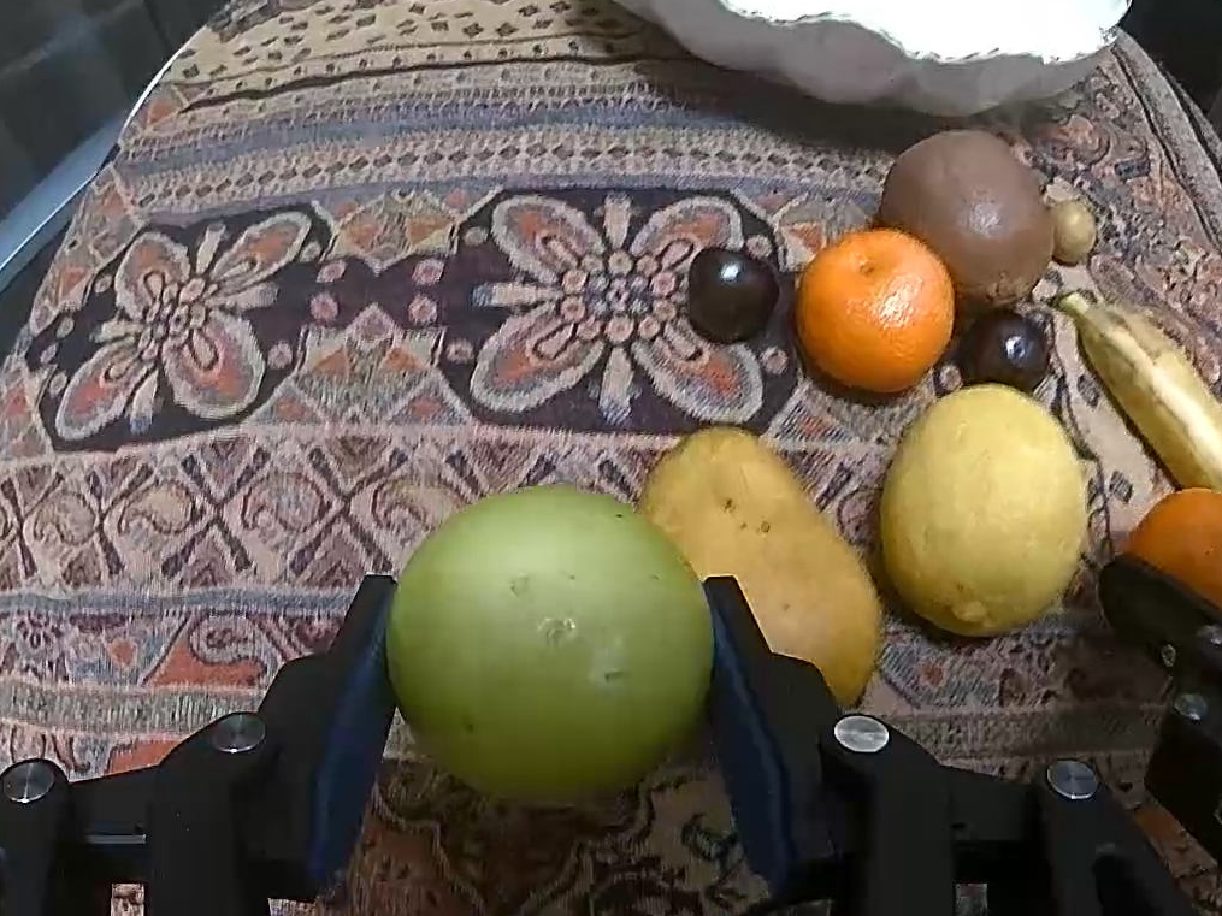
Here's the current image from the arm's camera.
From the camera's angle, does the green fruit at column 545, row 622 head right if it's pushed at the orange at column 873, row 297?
yes

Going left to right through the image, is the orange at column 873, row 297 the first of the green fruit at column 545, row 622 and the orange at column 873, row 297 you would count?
no

